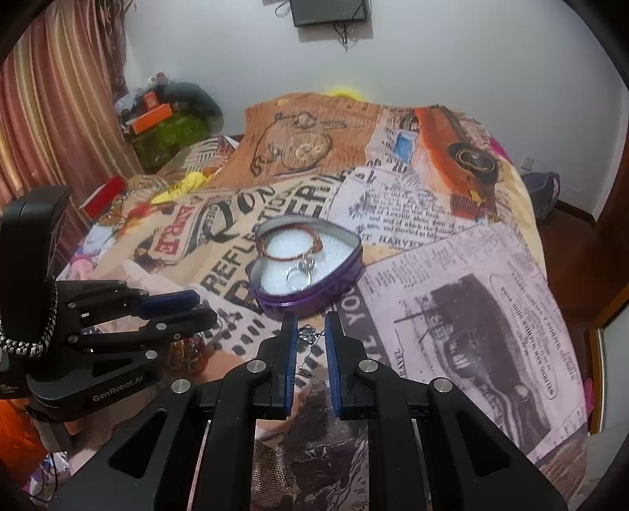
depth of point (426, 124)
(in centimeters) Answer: Roughly 56.3 cm
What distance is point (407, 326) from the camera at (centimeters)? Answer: Roughly 17.1 cm
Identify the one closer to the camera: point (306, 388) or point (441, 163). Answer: Point (306, 388)
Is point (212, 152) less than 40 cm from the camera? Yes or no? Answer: No
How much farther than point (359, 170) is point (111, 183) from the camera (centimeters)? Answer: Roughly 50.3 cm
